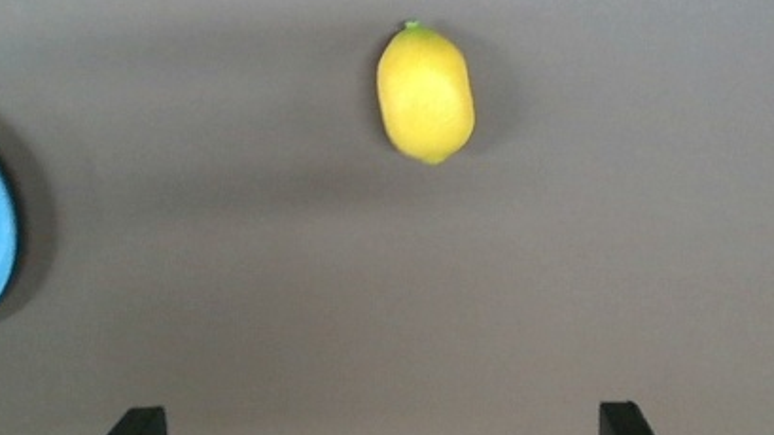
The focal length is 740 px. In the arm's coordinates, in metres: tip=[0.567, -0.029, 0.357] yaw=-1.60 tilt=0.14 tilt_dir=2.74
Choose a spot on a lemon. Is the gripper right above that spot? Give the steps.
Lemon: at (426, 110)
Spot straight below the gripper: (436, 123)
Offset right in the image ~ -0.005 m
Offset up in the image ~ 0.008 m
Image right, in the arm's axes = (cos(yaw), sin(yaw)) = (cos(-1.60), sin(-1.60)) = (-0.029, -1.000)
Image up, in the arm's axes = (-sin(yaw), cos(yaw)) = (1.000, -0.029)
Move = offset right * image right + offset up * image up = -0.005 * (-0.029, -1.000) + 0.008 * (1.000, -0.029) = (0.008, 0.005) m
Target = tip + move = (0.567, -0.029) + (0.008, 0.005) = (0.575, -0.024) m
Distance to move = sqrt(0.008**2 + 0.005**2) = 0.009 m
Lined up (within 0.02 m)? 0.009 < 0.02, so yes
